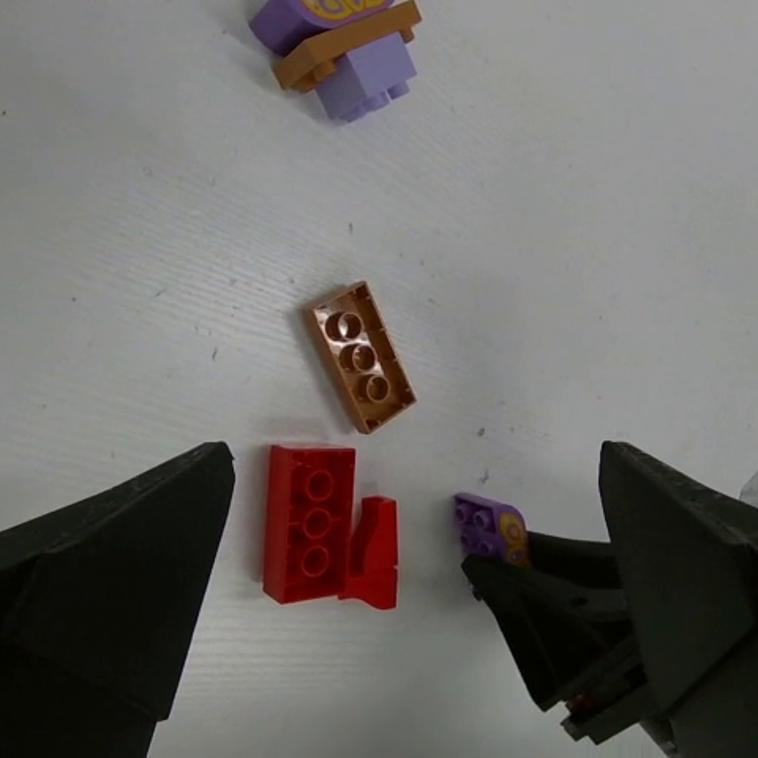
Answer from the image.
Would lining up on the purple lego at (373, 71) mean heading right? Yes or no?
No.
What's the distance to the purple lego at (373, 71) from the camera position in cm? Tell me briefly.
In this image, the depth of the purple lego at (373, 71) is roughly 25.9 centimetres.
